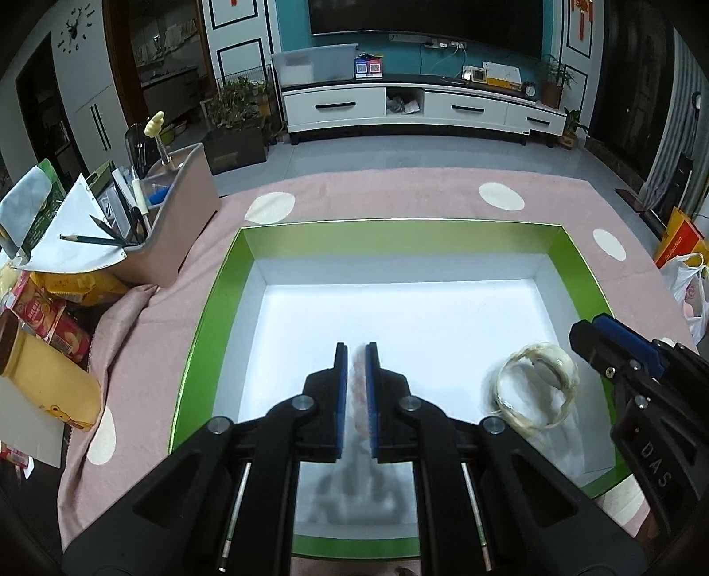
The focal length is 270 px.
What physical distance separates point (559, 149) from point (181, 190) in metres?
2.532

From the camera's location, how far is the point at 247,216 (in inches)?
12.90

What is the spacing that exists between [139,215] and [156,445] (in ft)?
0.767

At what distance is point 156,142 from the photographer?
0.200 meters

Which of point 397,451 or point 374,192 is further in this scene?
point 374,192

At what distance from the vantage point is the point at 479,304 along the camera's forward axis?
22.4cm

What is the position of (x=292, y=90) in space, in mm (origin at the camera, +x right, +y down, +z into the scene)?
(-352, -1084, 1244)

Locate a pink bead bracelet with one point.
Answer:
(358, 381)

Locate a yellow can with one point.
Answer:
[49,381]

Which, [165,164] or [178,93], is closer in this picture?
[165,164]

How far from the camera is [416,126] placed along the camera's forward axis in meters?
1.508

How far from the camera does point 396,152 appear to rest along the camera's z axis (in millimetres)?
1388

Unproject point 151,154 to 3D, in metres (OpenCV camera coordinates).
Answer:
(-0.281, -0.175, 0.268)

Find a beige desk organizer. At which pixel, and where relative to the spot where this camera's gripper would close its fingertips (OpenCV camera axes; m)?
(177, 231), offset (-0.206, -0.093, 0.136)

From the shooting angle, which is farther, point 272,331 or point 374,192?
point 374,192

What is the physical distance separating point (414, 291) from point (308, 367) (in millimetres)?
111

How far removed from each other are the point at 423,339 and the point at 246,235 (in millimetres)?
162

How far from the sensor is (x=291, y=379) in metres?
0.192

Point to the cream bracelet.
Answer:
(536, 386)

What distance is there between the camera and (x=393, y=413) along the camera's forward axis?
7.3 centimetres

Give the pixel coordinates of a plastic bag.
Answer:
(691,288)

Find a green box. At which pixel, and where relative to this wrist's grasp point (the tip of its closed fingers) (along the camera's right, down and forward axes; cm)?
(399, 235), offset (3.4, -6.9, 7.0)

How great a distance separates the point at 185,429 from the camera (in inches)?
4.28
